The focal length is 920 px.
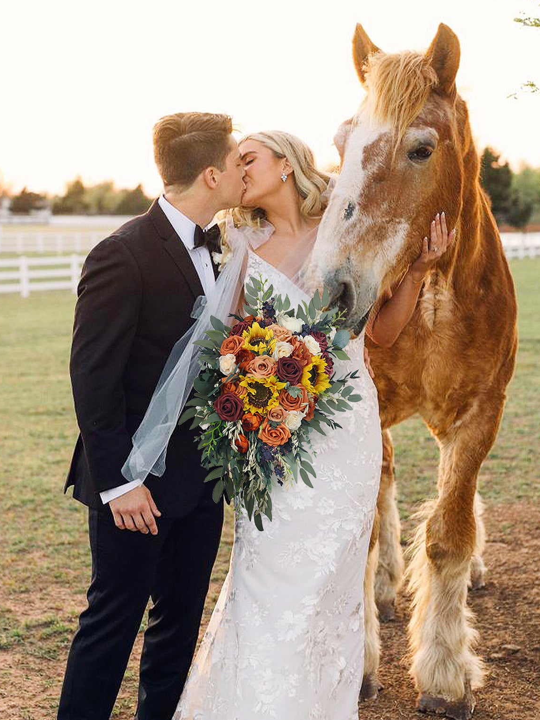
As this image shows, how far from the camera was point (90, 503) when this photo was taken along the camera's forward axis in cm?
308

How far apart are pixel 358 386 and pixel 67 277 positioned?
83.3ft

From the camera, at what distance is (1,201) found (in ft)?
231

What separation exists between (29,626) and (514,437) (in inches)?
223

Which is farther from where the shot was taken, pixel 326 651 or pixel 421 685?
pixel 421 685

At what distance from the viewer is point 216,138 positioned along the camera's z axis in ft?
10.1

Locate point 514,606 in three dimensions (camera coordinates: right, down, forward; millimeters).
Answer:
(1384, 1393, 5123)

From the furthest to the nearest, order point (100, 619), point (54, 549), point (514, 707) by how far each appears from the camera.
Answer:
point (54, 549) → point (514, 707) → point (100, 619)

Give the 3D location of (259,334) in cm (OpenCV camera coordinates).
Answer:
(-3, -8, 299)

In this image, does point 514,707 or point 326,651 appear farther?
point 514,707

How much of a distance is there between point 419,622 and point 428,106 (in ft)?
7.79

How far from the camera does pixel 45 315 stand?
20.4m

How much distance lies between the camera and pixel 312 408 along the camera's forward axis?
120 inches

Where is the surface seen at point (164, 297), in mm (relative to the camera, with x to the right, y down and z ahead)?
(-347, -206, 3062)

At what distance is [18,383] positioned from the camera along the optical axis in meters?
12.2

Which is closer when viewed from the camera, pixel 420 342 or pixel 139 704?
pixel 139 704

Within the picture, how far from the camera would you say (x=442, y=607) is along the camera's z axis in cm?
426

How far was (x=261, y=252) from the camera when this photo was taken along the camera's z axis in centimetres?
335

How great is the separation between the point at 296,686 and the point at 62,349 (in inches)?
504

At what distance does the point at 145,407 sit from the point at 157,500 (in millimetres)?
317

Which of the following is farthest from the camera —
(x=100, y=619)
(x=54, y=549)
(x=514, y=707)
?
(x=54, y=549)

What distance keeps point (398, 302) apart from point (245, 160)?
83 cm

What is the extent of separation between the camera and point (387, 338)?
12.3ft
